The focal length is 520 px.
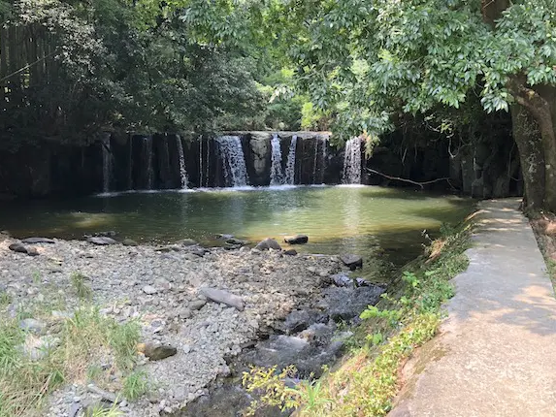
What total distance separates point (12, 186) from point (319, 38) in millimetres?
14095

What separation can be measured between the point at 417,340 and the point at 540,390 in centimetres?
89

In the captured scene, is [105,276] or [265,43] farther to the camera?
[265,43]

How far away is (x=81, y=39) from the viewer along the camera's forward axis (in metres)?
13.8

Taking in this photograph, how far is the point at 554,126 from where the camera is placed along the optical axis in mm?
7575

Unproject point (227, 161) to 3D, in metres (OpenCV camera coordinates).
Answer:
(-2.06, -1.92, 21.35)

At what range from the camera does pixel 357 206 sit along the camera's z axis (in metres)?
16.0

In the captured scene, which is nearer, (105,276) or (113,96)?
(105,276)

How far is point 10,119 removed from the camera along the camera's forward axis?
14.8m

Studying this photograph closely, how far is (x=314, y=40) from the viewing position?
652cm

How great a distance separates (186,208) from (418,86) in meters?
10.5

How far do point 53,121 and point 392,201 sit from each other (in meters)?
11.0

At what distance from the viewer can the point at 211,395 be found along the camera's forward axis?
14.9ft

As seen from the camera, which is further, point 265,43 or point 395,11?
point 265,43

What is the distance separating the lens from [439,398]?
2783 millimetres

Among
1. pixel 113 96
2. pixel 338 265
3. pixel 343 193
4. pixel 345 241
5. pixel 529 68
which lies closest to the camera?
pixel 529 68

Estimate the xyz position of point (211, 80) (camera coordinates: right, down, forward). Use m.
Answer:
(-2.12, -4.07, 16.55)

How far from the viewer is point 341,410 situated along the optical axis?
2.99m

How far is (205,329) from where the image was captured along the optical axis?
573cm

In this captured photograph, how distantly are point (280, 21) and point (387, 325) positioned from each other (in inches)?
250

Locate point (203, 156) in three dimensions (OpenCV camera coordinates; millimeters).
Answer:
(-3007, -2088, 21002)

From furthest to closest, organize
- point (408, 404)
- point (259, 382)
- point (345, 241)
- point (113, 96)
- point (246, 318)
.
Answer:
point (113, 96) → point (345, 241) → point (246, 318) → point (259, 382) → point (408, 404)

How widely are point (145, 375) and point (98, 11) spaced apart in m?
12.4
